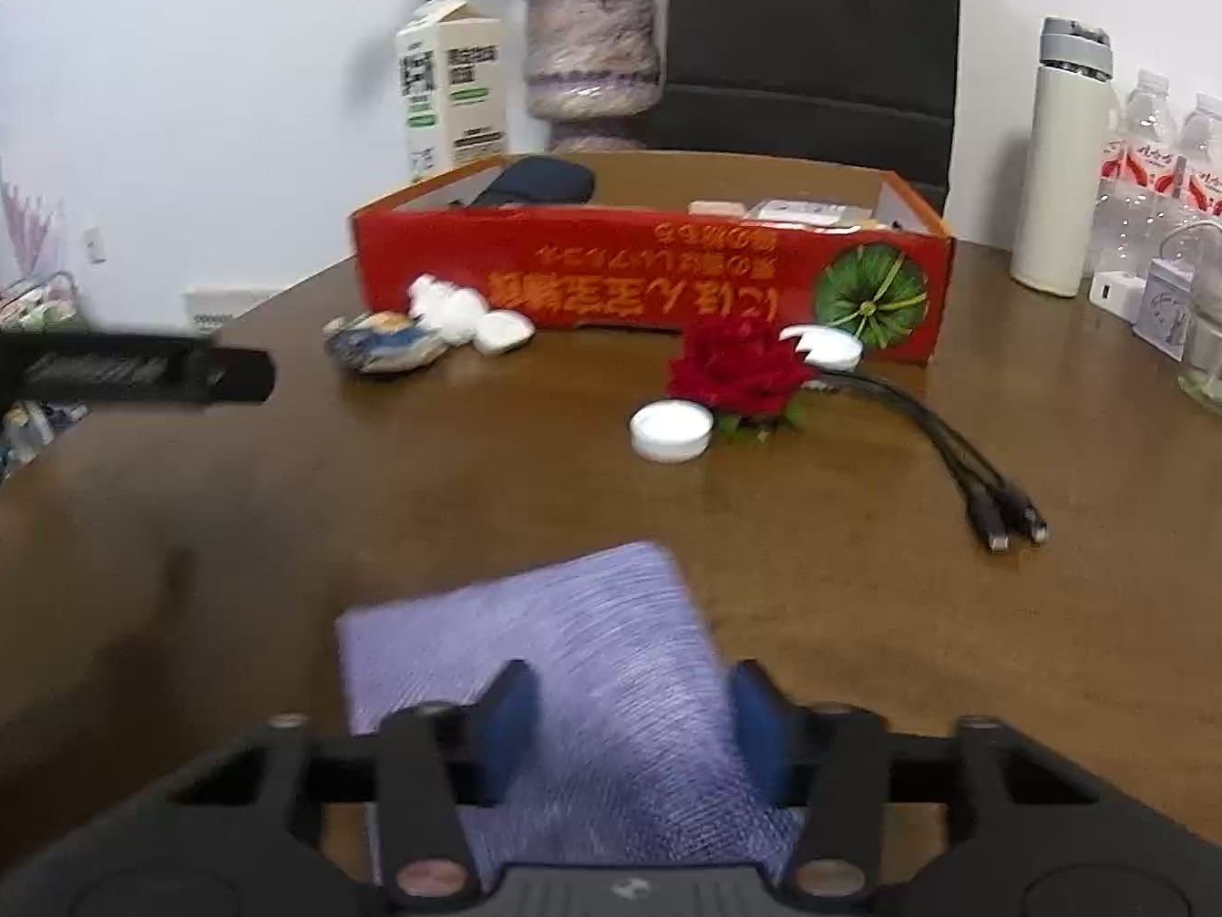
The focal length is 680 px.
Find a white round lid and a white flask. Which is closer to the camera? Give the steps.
White round lid: at (671, 429), depth ≈ 25.6 cm
White flask: at (1065, 154), depth ≈ 38.7 cm
Compare the depths: 25.6 < 38.7
Closer: white round lid
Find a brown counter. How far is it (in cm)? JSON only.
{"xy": [1088, 637], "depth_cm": 18.0}
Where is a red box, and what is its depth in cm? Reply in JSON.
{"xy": [651, 277], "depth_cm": 32.5}
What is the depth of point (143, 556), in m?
0.214
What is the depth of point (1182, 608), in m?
0.185
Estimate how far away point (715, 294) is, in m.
0.324
